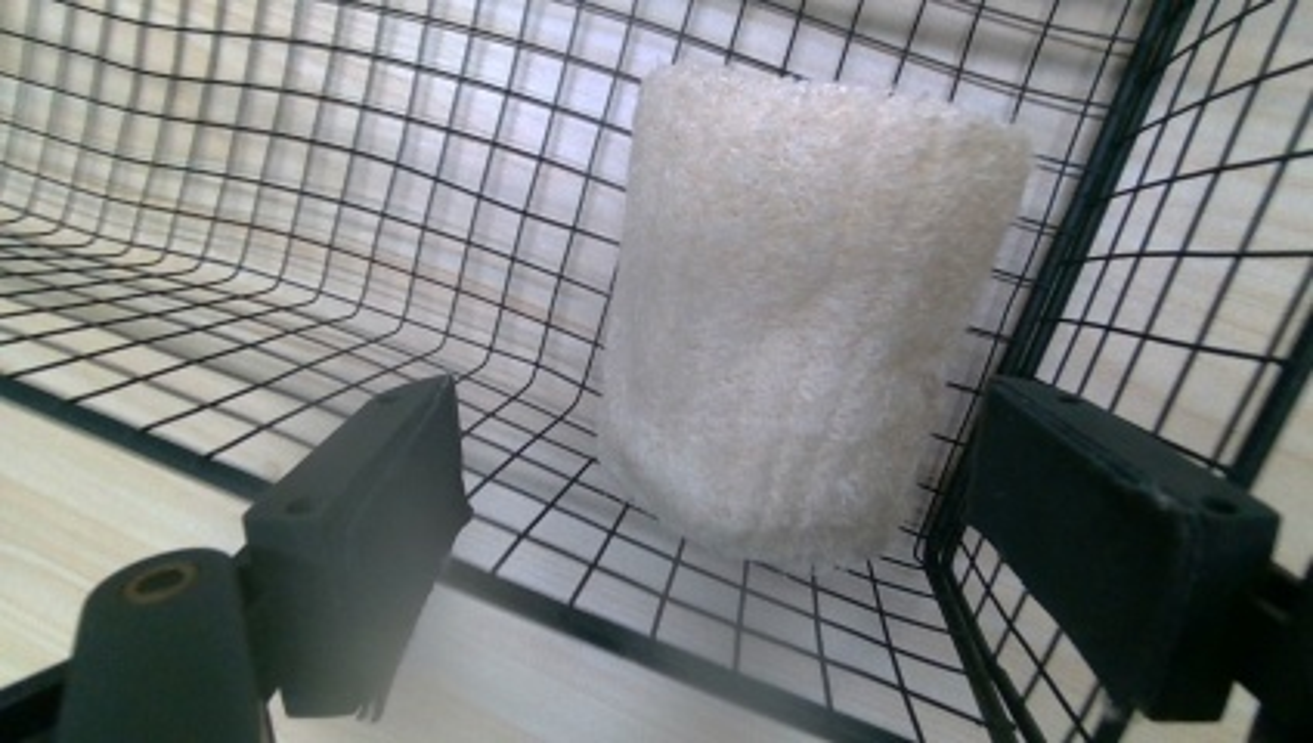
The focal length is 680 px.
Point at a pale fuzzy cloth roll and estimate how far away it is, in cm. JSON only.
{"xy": [828, 193], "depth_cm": 9.4}
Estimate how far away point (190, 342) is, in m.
0.202
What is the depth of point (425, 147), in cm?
17.7
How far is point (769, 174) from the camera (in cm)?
9.6
